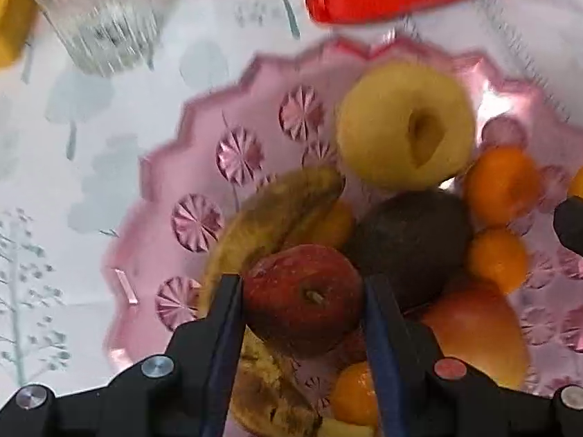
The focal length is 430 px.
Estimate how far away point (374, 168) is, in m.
0.202
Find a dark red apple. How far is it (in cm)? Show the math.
Location: (300, 297)
Opposite edges: (243, 301), (362, 301)
Size in pixels = 362 - 243 = 119 px
Physical size ≈ 3.2 cm
Distance from the camera = focal length × physical size / size in pixels = 430 × 3.2 / 119 = 11.6 cm
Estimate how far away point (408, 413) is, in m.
0.067
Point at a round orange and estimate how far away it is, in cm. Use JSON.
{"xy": [505, 181], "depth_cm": 20.3}
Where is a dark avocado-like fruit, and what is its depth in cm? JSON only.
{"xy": [412, 241], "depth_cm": 19.6}
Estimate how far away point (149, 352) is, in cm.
16.7
